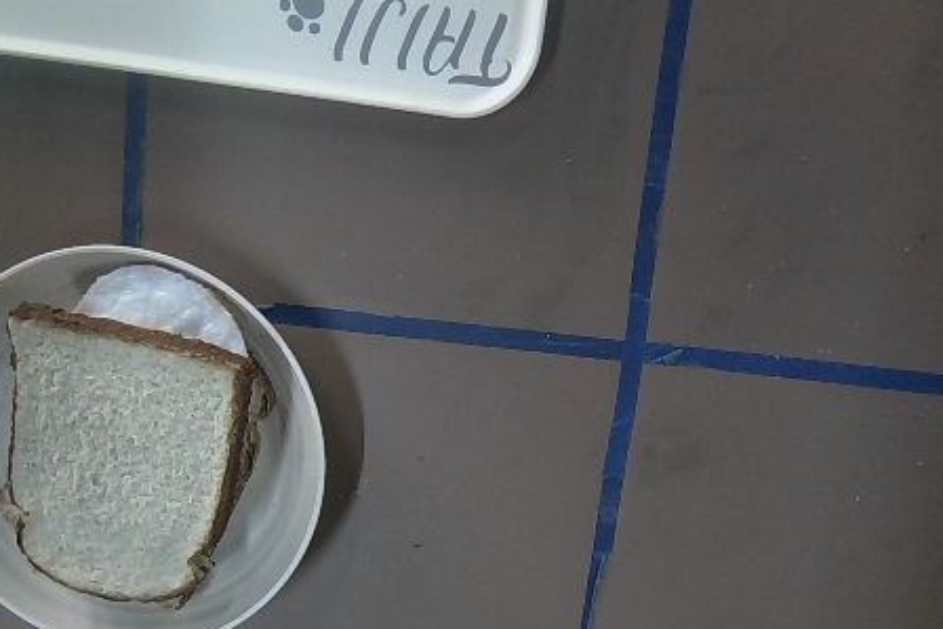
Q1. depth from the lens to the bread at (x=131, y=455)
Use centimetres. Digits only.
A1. 46.3

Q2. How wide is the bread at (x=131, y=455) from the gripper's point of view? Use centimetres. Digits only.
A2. 11.1

